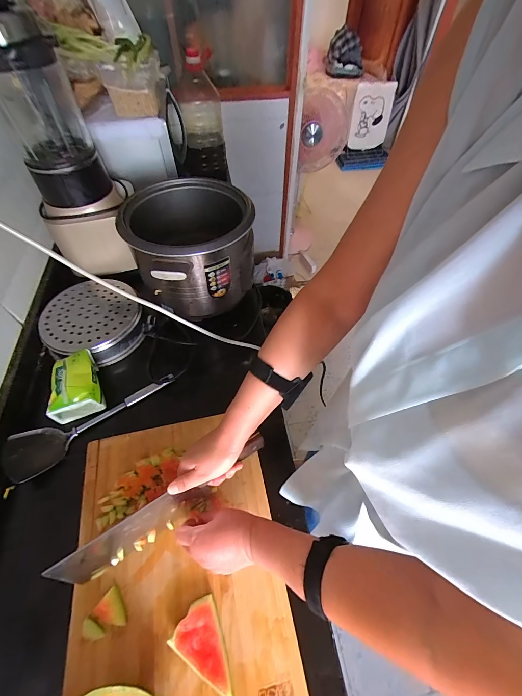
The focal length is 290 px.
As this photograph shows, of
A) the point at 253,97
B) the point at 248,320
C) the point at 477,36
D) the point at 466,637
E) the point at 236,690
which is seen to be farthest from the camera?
the point at 253,97

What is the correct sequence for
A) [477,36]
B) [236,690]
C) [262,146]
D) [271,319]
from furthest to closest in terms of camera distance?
[271,319], [262,146], [236,690], [477,36]

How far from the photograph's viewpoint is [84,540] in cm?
45.5

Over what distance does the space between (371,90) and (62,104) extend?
2348 millimetres

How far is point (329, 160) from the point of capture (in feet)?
5.414

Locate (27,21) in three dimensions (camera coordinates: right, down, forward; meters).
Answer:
(-0.374, -0.522, 0.467)

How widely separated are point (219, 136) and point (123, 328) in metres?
0.813

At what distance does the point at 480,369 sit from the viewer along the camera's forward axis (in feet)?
0.516

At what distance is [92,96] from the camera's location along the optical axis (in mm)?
629

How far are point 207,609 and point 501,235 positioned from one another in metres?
0.511

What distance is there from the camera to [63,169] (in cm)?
56.3

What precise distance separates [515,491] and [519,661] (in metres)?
0.112

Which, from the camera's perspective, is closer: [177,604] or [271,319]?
[177,604]

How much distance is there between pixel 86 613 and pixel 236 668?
213 mm

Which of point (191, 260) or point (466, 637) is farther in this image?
point (191, 260)

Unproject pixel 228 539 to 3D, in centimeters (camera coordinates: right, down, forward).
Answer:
(-4.2, 24.7, 37.7)

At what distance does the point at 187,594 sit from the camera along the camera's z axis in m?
0.411

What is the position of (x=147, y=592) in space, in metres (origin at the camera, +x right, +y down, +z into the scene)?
(-0.161, 0.346, 0.413)

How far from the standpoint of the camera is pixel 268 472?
71.7cm

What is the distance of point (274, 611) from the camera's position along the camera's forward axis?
0.404 metres

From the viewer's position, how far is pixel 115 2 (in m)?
0.686

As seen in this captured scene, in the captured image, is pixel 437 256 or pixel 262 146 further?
pixel 262 146

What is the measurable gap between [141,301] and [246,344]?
8.83 inches
